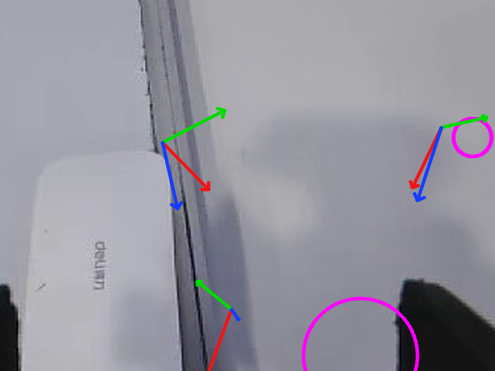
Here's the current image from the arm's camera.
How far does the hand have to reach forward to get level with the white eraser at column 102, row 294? around 15.2 centimetres
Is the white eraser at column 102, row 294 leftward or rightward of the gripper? left
